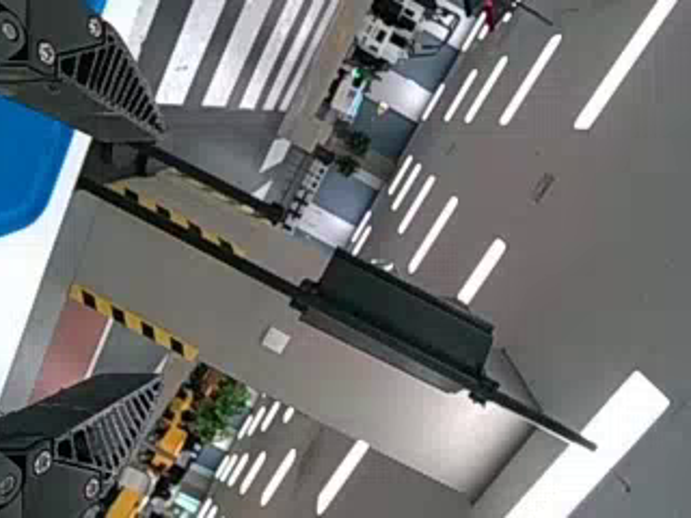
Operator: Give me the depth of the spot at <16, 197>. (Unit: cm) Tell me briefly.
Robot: From where the picture was taken, the spot at <16, 197> is about 36.2 cm away.
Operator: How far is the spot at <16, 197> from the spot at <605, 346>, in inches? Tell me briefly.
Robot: Taking depth into account, the spot at <16, 197> and the spot at <605, 346> are 108.8 in apart.
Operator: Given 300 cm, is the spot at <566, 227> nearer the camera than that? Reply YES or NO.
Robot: NO
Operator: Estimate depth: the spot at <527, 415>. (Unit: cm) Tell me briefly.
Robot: The range from the camera to the spot at <527, 415> is 180.5 cm.
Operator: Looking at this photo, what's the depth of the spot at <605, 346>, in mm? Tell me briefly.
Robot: The depth of the spot at <605, 346> is 2522 mm.
